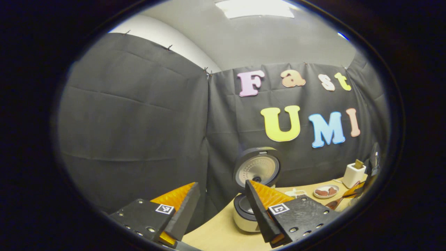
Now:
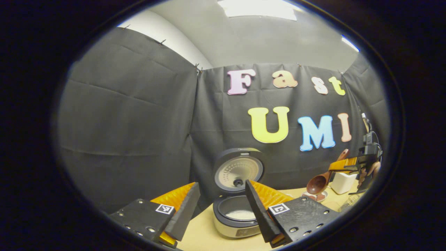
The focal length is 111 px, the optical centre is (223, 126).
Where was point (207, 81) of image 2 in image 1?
[218, 84]
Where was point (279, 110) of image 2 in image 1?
[290, 109]
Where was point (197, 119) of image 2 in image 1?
[212, 122]
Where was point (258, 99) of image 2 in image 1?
[270, 100]
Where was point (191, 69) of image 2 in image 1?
[200, 73]
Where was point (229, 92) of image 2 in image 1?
[241, 94]
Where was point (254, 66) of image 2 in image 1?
[262, 66]
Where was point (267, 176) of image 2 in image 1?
[283, 173]
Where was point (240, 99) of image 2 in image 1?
[252, 100]
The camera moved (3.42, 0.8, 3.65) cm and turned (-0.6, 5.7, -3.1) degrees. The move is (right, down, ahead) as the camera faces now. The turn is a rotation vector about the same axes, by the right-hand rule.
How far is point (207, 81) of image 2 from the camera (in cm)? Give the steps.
In image 1: (218, 84)
Lens distortion: too large to triangulate
Depth ≈ 119.1 cm
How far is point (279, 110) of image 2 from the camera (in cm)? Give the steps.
In image 1: (290, 109)
Lens distortion: too large to triangulate
Depth ≈ 86.1 cm
